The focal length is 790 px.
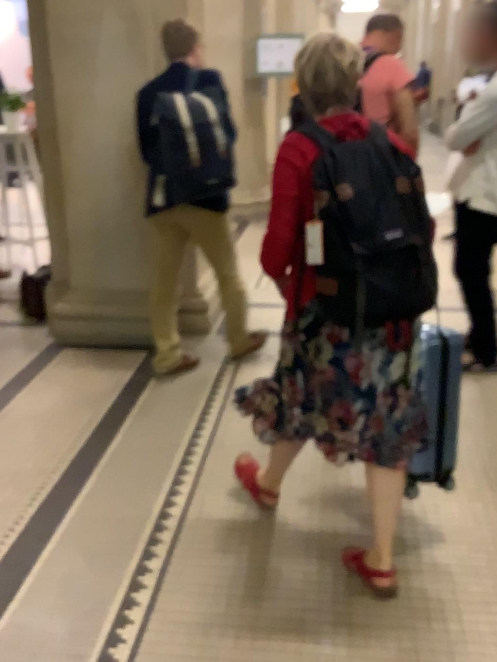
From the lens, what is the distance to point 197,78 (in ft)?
11.9

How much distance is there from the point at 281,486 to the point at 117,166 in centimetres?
224

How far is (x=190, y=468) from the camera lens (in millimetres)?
3082

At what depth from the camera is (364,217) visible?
200 centimetres

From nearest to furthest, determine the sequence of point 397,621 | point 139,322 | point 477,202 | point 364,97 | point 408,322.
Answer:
point 408,322 → point 397,621 → point 364,97 → point 477,202 → point 139,322

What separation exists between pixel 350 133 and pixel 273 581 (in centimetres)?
133

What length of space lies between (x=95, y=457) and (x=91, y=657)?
118cm

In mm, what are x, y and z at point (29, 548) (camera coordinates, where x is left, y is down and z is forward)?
(713, 710, 2554)

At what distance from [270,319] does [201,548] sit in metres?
2.11

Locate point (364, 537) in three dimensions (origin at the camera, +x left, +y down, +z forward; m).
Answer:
(-0.38, 0.68, 2.59)

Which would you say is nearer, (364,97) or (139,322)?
(364,97)

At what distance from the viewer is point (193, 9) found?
14.6ft

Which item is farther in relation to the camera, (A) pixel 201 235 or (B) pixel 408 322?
(A) pixel 201 235

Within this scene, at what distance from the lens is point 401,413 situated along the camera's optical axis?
2266 mm

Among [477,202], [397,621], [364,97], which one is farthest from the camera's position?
[477,202]

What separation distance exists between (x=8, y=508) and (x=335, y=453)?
1253mm

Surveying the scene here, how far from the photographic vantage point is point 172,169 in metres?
3.64

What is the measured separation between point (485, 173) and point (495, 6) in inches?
29.0

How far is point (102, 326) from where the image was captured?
14.9 ft

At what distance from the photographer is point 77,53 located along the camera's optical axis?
4147 millimetres

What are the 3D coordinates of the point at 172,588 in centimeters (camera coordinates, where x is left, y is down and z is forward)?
(23, 78, 236)

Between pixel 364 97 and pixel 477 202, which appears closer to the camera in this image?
pixel 364 97

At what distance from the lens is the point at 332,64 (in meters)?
2.12
